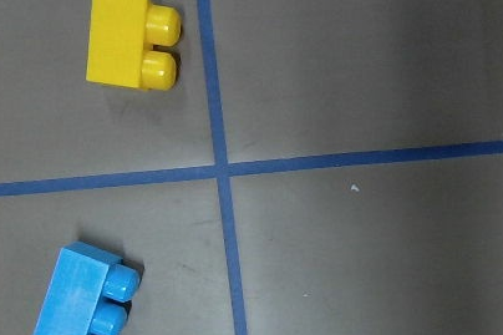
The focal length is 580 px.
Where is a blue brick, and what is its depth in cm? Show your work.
Pixel: (82, 314)
Opposite edges: (45, 299), (123, 325)
Apparent size = √((123 - 45)² + (325 - 299)²) = 82 px
Physical size ≈ 6.0 cm
Depth = focal length × physical size / apparent size = 580 × 6.0 / 82 = 42.4 cm
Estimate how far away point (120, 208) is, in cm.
45.1
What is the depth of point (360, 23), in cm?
42.9
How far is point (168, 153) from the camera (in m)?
0.44
